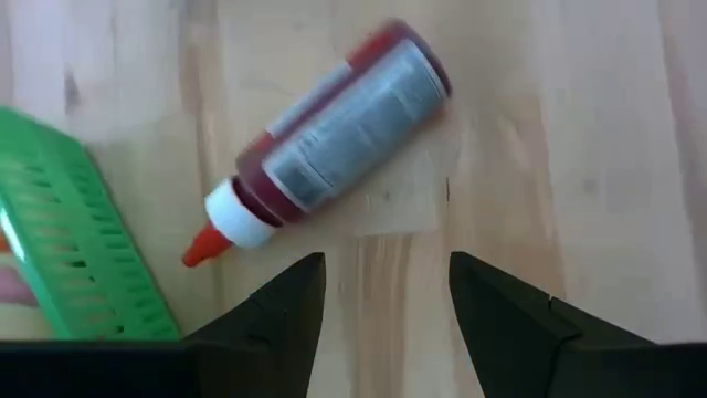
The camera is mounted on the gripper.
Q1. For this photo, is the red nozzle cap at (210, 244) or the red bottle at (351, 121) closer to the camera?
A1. The red bottle

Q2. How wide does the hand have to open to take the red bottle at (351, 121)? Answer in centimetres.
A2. 3.4 centimetres

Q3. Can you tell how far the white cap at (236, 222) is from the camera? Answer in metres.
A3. 0.127 metres

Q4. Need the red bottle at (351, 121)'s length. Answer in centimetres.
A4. 12.3 centimetres

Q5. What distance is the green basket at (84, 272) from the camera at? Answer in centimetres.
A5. 13.4 centimetres

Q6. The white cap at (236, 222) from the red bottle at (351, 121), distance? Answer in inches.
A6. 2.1 inches

